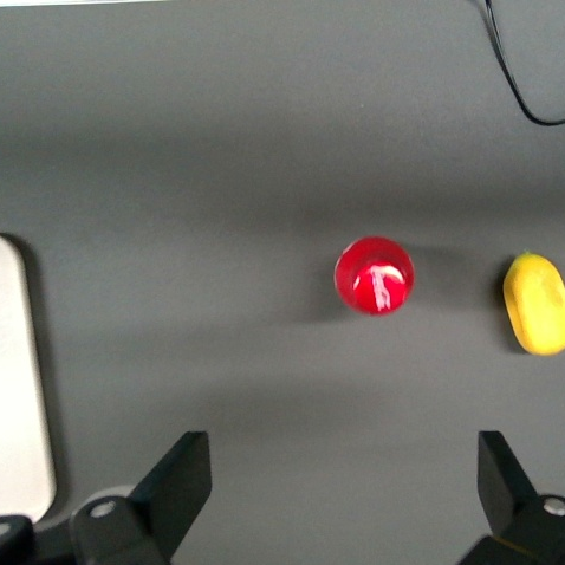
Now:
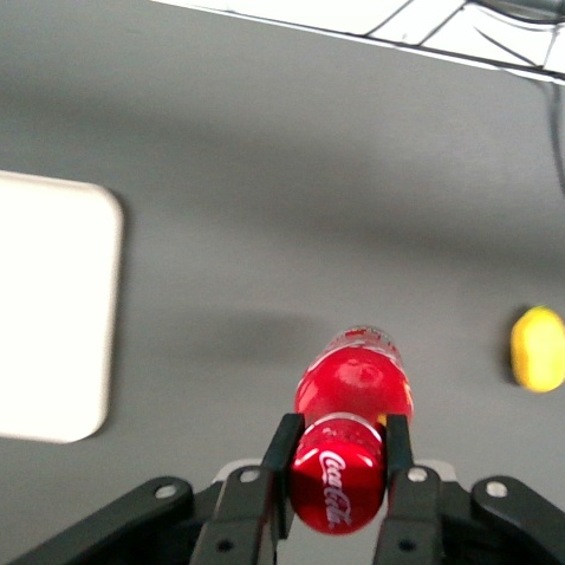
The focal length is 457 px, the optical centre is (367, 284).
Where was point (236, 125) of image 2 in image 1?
[128, 126]
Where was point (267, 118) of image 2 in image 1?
[161, 110]
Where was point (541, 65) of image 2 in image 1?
out of view
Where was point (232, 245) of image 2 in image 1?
[154, 263]
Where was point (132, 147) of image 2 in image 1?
[16, 177]
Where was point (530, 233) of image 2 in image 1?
[496, 171]
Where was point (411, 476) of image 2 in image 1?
on the gripper
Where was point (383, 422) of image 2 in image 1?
moved
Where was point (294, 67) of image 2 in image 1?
[178, 44]
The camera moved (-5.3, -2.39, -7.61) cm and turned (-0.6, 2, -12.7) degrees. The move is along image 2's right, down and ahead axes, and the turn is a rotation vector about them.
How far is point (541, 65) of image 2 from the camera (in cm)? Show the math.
Match in image 1: out of view, so can't triangulate
Estimated depth ≈ 46.7 cm
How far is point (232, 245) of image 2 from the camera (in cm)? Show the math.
Match in image 1: (154, 263)
Lens distortion: small
Corrected for the turn = (154, 263) rotated by (0.6, -2, 12.7) degrees = (145, 209)
Disparity in x = 145 − 232 = -87 px
Pixels from centre = 145 − 367 = -222 px
Depth = (focal length × move right − pixels from centre × move ahead) ÷ disparity = (457 × (-5.3) − (-222) × (-7.61)) ÷ (-87) = (-2422.1 − 1689.42) ÷ (-87) = -4111.52 ÷ (-87) = 47.3 cm
